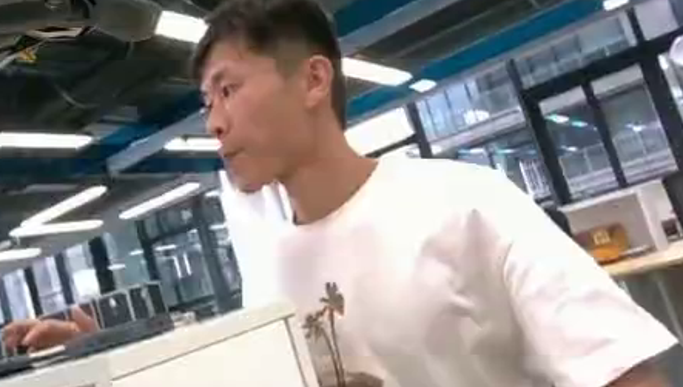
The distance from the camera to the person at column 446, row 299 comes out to 757 millimeters.
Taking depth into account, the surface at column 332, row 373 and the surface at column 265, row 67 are 374 millimeters apart.
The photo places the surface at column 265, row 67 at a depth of 779 millimeters.
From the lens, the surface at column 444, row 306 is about 757 millimeters away.
